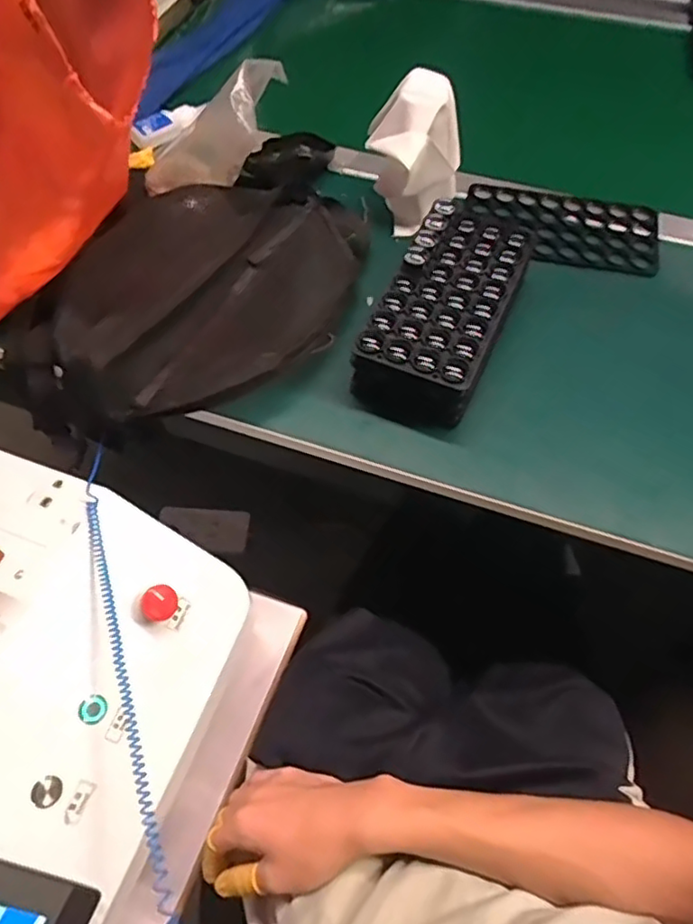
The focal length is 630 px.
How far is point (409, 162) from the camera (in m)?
0.56
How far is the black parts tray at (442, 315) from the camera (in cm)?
54.5
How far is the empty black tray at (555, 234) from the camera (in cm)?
64.4
